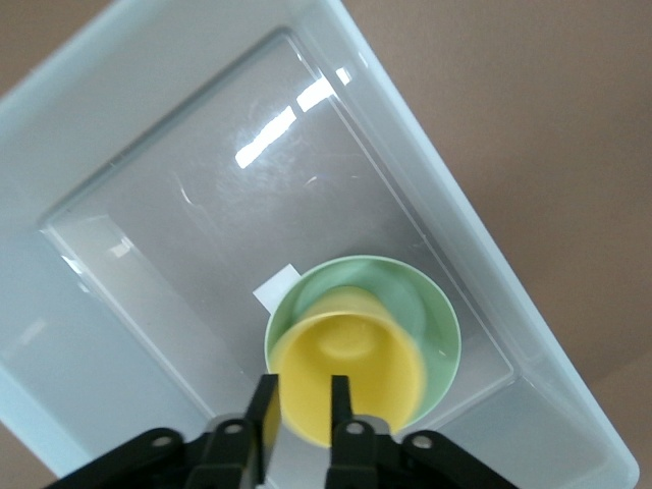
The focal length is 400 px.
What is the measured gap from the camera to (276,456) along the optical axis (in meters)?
0.305

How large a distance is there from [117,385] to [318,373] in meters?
0.133

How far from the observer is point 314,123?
0.254m

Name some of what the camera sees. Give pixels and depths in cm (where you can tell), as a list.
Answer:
- bowl (434, 326): 26.1 cm
- cup (346, 373)
- small white label (272, 287): 27.9 cm

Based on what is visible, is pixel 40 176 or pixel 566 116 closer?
pixel 40 176

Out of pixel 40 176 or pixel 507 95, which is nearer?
pixel 40 176

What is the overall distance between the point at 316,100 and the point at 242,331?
6.59 inches

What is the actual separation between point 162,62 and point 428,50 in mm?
154

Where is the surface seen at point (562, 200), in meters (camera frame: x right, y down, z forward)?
(0.155, -0.032, 0.261)

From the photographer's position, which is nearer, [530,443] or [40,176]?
[40,176]

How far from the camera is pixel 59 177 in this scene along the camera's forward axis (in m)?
0.231

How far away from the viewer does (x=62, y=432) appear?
0.221 m

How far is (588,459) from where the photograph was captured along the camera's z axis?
0.222 meters

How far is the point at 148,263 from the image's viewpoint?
275mm

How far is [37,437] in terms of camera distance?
212 millimetres

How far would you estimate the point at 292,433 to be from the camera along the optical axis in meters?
0.299

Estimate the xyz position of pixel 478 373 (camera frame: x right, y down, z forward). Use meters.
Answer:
(0.112, 0.093, 0.294)

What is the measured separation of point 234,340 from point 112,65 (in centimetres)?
19.0
